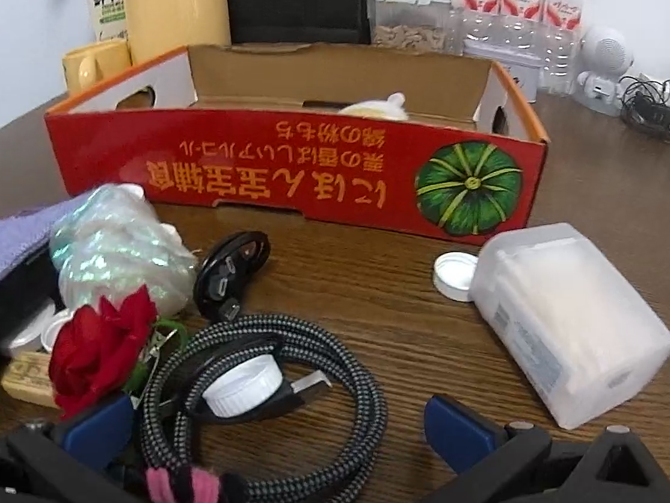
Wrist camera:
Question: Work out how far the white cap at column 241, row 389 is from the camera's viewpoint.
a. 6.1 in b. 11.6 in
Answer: a. 6.1 in

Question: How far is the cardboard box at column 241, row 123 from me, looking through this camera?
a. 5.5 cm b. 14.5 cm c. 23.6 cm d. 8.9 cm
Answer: c. 23.6 cm

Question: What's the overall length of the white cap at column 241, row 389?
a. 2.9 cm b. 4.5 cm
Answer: a. 2.9 cm

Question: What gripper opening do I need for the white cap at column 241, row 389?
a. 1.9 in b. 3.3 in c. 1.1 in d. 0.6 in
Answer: d. 0.6 in

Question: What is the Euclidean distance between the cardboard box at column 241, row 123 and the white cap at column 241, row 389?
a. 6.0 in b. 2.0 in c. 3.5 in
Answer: a. 6.0 in

